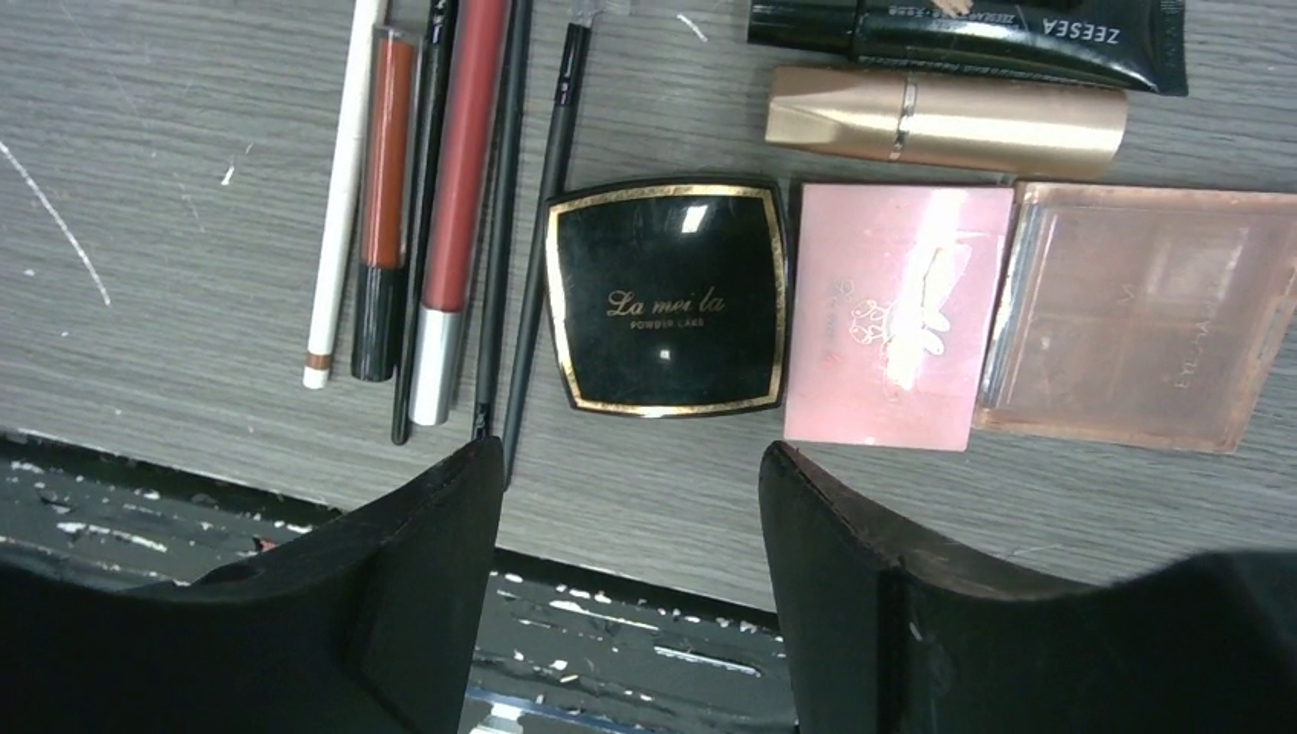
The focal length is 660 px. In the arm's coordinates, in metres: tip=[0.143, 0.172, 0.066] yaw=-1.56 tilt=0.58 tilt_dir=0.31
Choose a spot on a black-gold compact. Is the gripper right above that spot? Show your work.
Black-gold compact: pixel (669, 298)
Going straight down, the gripper lands at: (656, 394)
Offset right in the image ≈ 0.003 m
Offset up in the image ≈ 0.028 m
Image right, in the arm's axes = (cos(yaw), sin(yaw)) = (cos(-1.56), sin(-1.56)) = (0.011, -1.000)
Image up, in the arm's axes = (-sin(yaw), cos(yaw)) = (1.000, 0.011)
Move = offset right × image right + offset up × image up = 0.003 × (0.011, -1.000) + 0.028 × (1.000, 0.011) = (0.028, -0.003) m
New position = tip + move = (0.143, 0.172) + (0.028, -0.003) = (0.171, 0.169) m
Length of the move = √(0.028² + (-0.003)²) = 0.028 m
Lined up (within 0.02 m)? 0.028 ≥ 0.02, so no
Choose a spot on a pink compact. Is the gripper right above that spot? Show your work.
Pink compact: pixel (900, 314)
Going straight down, the gripper lands at: (656, 394)
Offset right in the image ≈ 0.064 m
Offset up in the image ≈ 0.024 m
Image right, in the arm's axes = (cos(yaw), sin(yaw)) = (cos(-1.56), sin(-1.56)) = (0.011, -1.000)
Image up, in the arm's axes = (-sin(yaw), cos(yaw)) = (1.000, 0.011)
Move = offset right × image right + offset up × image up = 0.064 × (0.011, -1.000) + 0.024 × (1.000, 0.011) = (0.025, -0.064) m
New position = tip + move = (0.143, 0.172) + (0.025, -0.064) = (0.168, 0.108) m
Length of the move = √(0.025² + (-0.064)²) = 0.069 m
Lined up (within 0.02 m)? 0.069 ≥ 0.02, so no
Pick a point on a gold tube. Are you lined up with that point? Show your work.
Gold tube: pixel (949, 123)
Going straight down, the gripper lands at: (656, 394)
Offset right in the image ≈ 0.068 m
Offset up in the image ≈ 0.072 m
Image right, in the arm's axes = (cos(yaw), sin(yaw)) = (cos(-1.56), sin(-1.56)) = (0.011, -1.000)
Image up, in the arm's axes = (-sin(yaw), cos(yaw)) = (1.000, 0.011)
Move = offset right × image right + offset up × image up = 0.068 × (0.011, -1.000) + 0.072 × (1.000, 0.011) = (0.073, -0.067) m
New position = tip + move = (0.143, 0.172) + (0.073, -0.067) = (0.216, 0.105) m
Length of the move = √(0.073² + (-0.067)²) = 0.099 m
Lined up (within 0.02 m)? 0.099 ≥ 0.02, so no
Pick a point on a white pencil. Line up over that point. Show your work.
White pencil: pixel (340, 184)
Going straight down, the gripper lands at: (656, 394)
Offset right in the image ≈ -0.097 m
Offset up in the image ≈ 0.056 m
Image right, in the arm's axes = (cos(yaw), sin(yaw)) = (cos(-1.56), sin(-1.56)) = (0.011, -1.000)
Image up, in the arm's axes = (-sin(yaw), cos(yaw)) = (1.000, 0.011)
Move = offset right × image right + offset up × image up = -0.097 × (0.011, -1.000) + 0.056 × (1.000, 0.011) = (0.055, 0.098) m
New position = tip + move = (0.143, 0.172) + (0.055, 0.098) = (0.198, 0.270) m
Length of the move = √(0.055² + 0.098²) = 0.112 m
Already lined up (within 0.02 m)? 0.112 ≥ 0.02, so no
